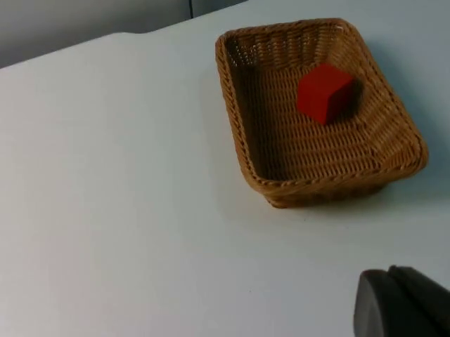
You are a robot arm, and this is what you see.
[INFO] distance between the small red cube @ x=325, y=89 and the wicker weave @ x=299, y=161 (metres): 0.098
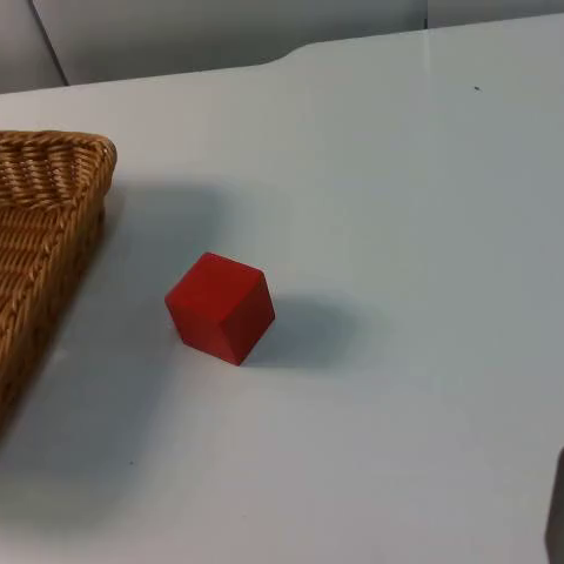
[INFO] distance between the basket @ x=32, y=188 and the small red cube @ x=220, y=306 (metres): 0.243
